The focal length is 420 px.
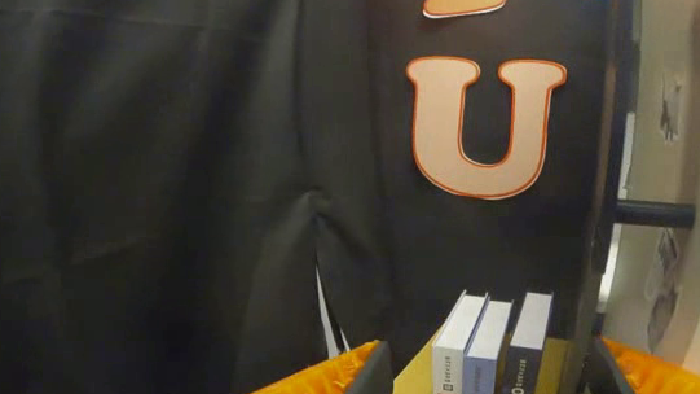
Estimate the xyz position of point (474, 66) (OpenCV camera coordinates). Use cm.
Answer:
(20.7, -25.6, 65.8)

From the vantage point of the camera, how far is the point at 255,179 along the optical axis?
2.477 ft

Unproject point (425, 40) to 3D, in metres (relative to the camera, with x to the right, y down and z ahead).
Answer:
(0.127, -0.329, 0.713)

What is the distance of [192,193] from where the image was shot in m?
0.66

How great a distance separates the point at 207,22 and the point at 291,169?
346 mm

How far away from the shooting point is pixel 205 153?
0.67 metres

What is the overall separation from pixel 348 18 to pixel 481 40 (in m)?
0.29

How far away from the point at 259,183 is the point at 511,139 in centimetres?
46.4

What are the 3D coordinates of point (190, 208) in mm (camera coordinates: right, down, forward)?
(-270, 27, 659)

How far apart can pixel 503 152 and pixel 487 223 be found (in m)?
0.15

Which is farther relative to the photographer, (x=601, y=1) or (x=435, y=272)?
(x=435, y=272)

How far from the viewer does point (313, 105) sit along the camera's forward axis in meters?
0.79

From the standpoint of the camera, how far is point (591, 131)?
0.57 m

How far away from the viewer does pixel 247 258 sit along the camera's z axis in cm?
75.4

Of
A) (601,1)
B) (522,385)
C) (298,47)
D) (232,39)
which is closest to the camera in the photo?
(522,385)

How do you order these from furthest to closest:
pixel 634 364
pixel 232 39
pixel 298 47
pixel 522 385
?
1. pixel 298 47
2. pixel 232 39
3. pixel 522 385
4. pixel 634 364

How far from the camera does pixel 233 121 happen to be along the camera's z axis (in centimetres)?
70.4

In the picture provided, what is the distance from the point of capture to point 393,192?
812 mm

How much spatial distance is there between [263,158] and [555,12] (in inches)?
23.73

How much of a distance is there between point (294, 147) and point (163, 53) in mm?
328

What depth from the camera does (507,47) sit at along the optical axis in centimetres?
62.7

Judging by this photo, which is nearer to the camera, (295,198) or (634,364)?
(634,364)

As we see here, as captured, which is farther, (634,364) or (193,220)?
(193,220)
